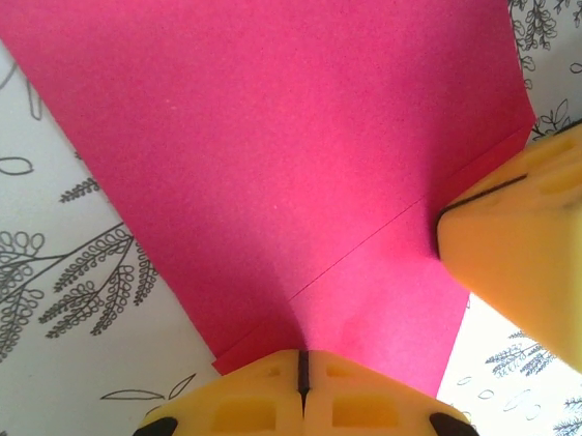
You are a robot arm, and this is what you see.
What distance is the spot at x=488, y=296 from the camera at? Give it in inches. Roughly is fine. The spot at x=488, y=296 is at a depth of 3 in.
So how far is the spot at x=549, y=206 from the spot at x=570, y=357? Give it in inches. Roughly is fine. From the spot at x=549, y=206 to the spot at x=570, y=357 it is 1 in.
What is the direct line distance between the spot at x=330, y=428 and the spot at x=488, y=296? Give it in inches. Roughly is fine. The distance separating the spot at x=330, y=428 and the spot at x=488, y=296 is roughly 2 in.
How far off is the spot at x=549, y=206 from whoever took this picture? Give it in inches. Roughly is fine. In camera coordinates, the spot at x=549, y=206 has a depth of 3 in.
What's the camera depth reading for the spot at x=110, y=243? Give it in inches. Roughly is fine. From the viewpoint of this photo, the spot at x=110, y=243 is 3 in away.
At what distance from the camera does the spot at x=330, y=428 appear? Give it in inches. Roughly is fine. Looking through the camera, the spot at x=330, y=428 is about 2 in away.
